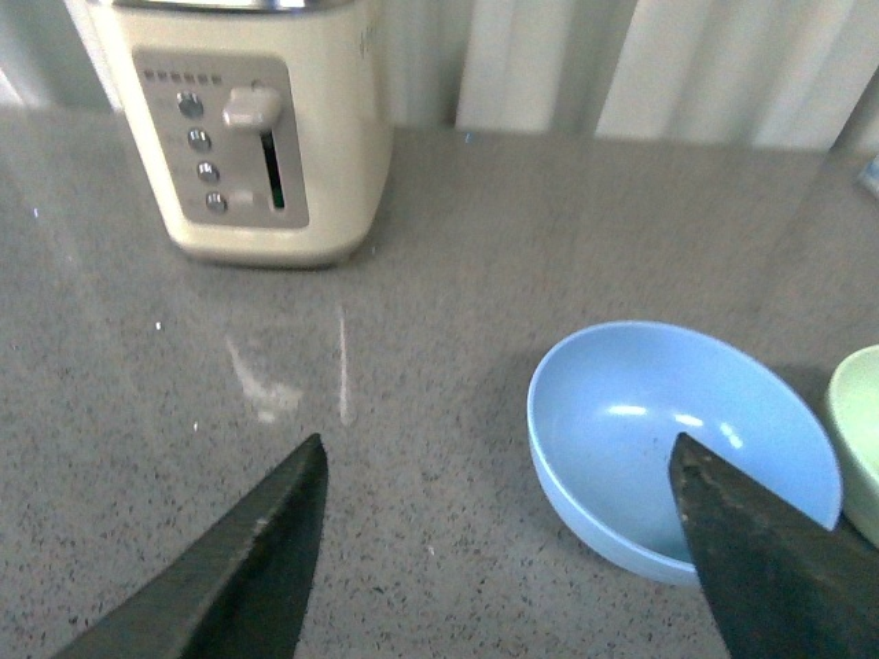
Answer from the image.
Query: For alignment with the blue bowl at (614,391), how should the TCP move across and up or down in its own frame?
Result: Right by 88 mm; down by 107 mm
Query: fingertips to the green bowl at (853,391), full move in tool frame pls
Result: Right by 226 mm; down by 111 mm; forward by 173 mm
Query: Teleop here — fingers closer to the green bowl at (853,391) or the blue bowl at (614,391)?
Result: The blue bowl
